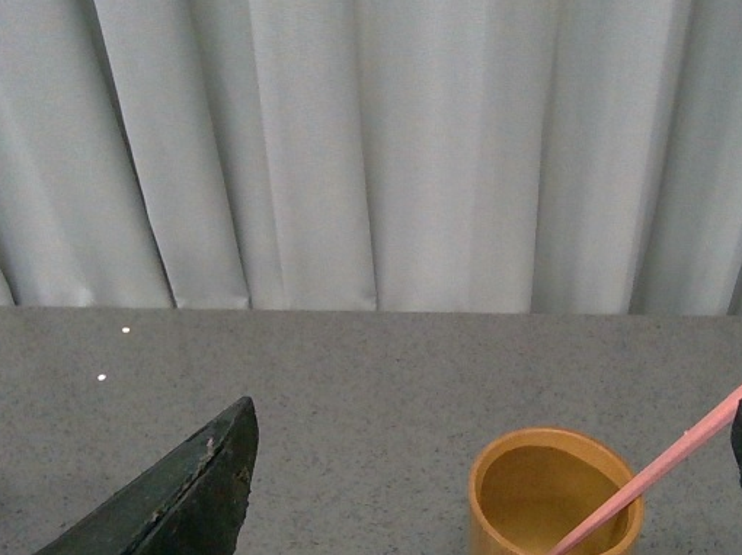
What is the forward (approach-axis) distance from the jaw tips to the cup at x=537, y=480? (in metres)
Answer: ~0.148 metres
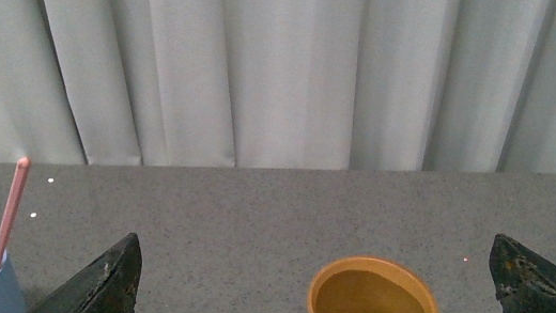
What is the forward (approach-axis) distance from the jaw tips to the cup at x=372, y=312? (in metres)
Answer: ~0.141 metres
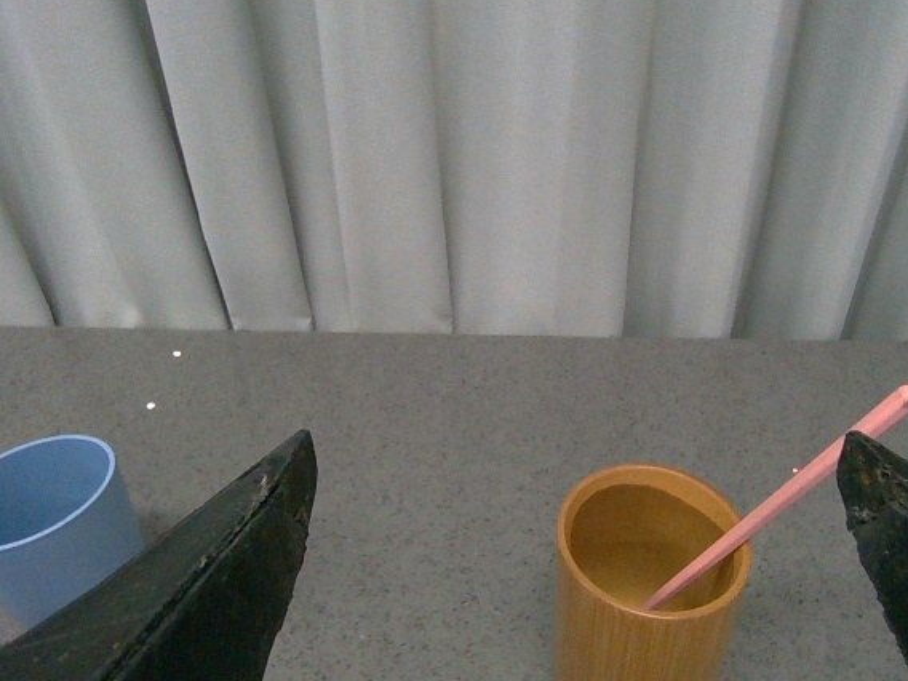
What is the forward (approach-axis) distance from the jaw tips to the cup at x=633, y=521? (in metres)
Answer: ~0.147 metres
